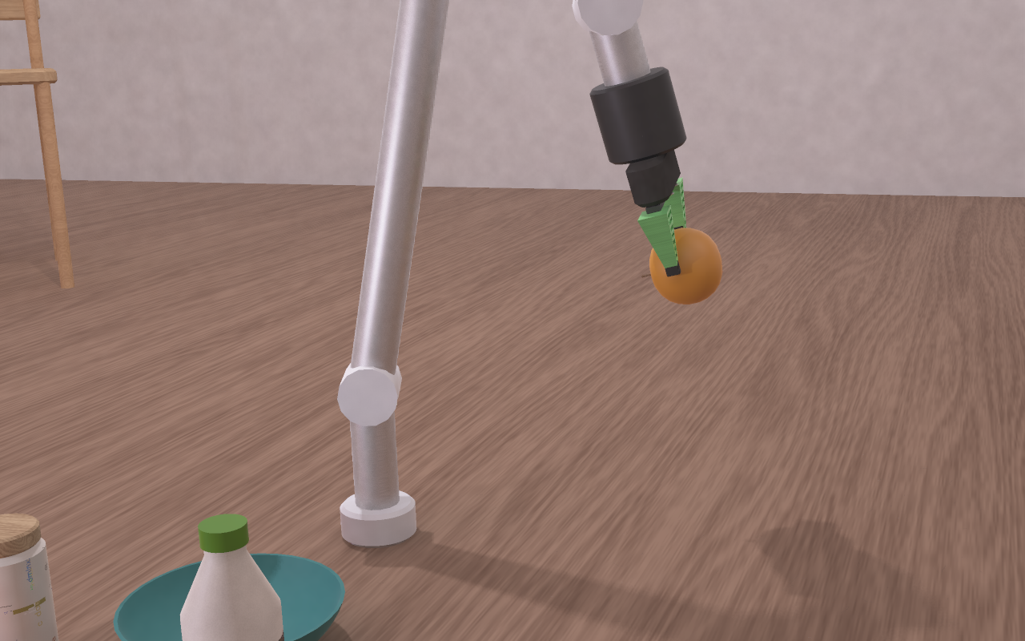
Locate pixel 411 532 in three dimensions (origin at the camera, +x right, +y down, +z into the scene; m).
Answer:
(-0.101, 0.211, 1.137)

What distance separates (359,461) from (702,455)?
1.437ft

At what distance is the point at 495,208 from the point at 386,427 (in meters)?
2.395

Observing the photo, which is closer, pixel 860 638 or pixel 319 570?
pixel 860 638

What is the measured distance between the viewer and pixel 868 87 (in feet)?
11.319

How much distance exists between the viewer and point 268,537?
3.792 ft

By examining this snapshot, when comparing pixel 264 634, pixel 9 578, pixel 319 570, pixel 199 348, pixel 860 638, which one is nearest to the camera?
pixel 264 634

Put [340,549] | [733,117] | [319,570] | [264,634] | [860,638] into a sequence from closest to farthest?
1. [264,634]
2. [860,638]
3. [319,570]
4. [340,549]
5. [733,117]

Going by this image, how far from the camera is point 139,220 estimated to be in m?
3.446

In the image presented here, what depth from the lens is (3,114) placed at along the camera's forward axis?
473.8cm

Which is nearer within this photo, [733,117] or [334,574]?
[334,574]

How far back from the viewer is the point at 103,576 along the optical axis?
1.079 meters

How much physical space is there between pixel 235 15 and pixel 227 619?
12.632ft

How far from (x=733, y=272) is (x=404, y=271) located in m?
1.435

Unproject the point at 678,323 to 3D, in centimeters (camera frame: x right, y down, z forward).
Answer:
(28.8, 0.5, 198.2)

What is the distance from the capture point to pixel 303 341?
193.6cm

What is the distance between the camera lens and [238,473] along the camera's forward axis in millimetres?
1333

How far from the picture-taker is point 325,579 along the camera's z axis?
0.976 metres

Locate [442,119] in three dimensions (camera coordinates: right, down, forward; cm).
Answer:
(-24.5, -70.2, 400.0)

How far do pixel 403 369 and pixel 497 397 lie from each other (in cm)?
21.6

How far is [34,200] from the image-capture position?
158.55 inches

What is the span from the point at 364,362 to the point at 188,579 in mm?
253

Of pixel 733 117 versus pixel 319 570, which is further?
pixel 733 117
